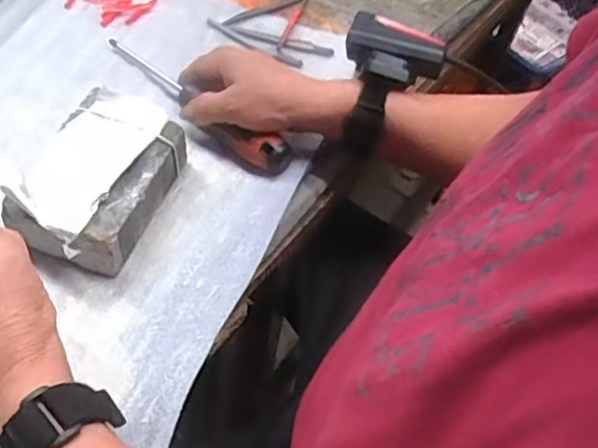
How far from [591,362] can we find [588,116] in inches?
4.78

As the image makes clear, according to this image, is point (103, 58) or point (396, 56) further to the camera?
point (103, 58)

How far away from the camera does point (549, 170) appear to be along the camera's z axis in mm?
237

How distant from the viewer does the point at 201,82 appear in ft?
1.635

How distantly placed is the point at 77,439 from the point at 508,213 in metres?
0.198

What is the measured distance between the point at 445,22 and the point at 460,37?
2.4 cm

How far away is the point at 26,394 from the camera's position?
0.899 ft

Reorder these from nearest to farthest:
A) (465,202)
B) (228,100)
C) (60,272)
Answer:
(465,202)
(60,272)
(228,100)

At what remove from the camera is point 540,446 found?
14.4 cm

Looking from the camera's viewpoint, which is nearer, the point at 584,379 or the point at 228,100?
the point at 584,379

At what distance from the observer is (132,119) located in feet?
1.531

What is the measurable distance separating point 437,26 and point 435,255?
1.362ft

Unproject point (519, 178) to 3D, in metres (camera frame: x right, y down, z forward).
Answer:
(0.086, -0.018, 0.254)

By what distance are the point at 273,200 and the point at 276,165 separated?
0.034 meters

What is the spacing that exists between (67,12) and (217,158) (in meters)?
0.229

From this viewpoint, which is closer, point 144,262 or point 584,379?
point 584,379

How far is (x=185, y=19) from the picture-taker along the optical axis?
60.0 cm

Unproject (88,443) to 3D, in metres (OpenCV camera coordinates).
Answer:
(-0.089, 0.093, 0.264)

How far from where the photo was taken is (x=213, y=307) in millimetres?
399

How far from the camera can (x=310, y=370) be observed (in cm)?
47.7

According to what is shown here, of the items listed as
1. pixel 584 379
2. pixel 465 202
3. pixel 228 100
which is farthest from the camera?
pixel 228 100

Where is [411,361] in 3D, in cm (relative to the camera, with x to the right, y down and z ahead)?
(3.8, 4.6, 21.4)

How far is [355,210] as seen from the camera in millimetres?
511
